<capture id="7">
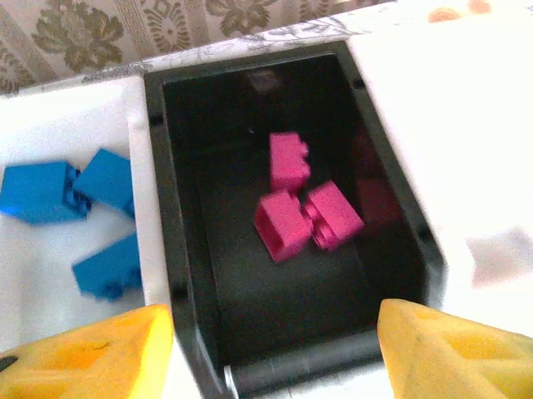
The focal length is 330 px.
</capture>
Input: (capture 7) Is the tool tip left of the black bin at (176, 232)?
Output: no
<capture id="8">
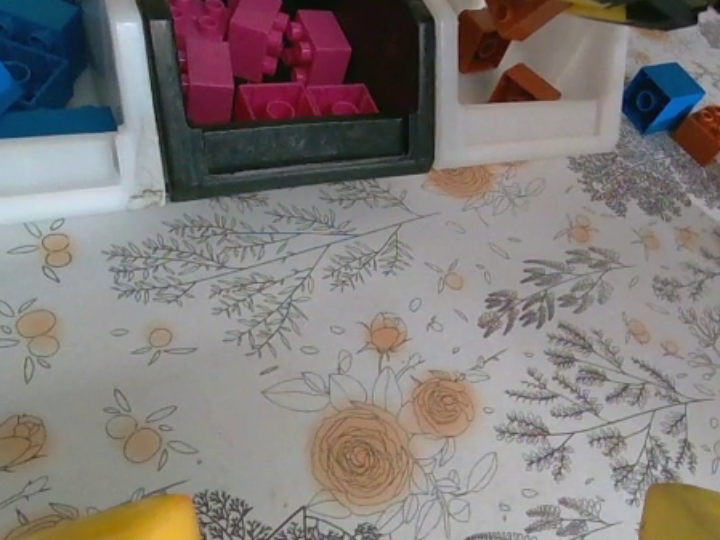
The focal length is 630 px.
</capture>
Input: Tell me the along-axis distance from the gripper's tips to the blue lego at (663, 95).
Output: 346 mm
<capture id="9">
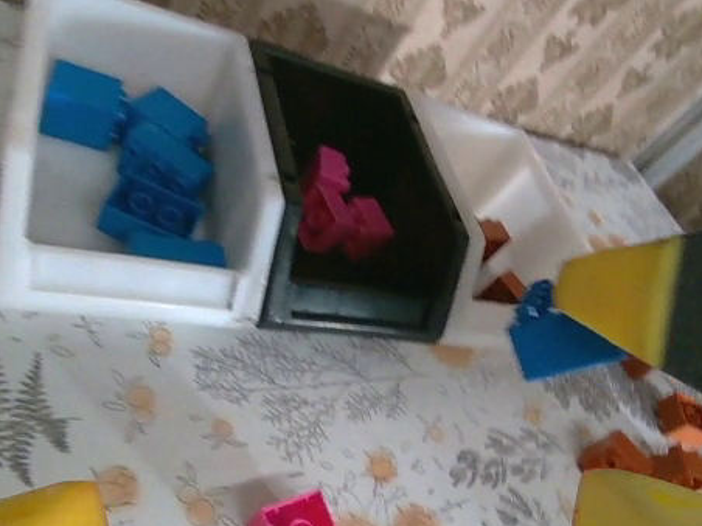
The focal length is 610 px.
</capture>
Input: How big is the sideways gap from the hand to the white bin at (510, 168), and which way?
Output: 143 mm right
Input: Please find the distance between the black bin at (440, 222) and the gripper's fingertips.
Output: 289 mm
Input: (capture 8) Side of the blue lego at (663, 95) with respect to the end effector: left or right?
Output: right
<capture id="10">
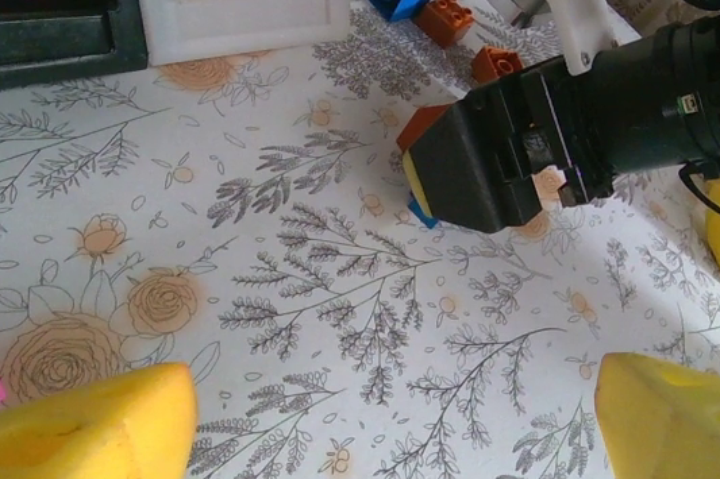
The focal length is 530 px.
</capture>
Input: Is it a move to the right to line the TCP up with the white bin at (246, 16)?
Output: no
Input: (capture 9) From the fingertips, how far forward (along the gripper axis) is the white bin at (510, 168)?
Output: 408 mm
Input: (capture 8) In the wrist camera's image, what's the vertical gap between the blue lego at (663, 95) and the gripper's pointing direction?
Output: 12 mm up
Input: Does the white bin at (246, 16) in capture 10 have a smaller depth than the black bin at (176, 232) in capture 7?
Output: no
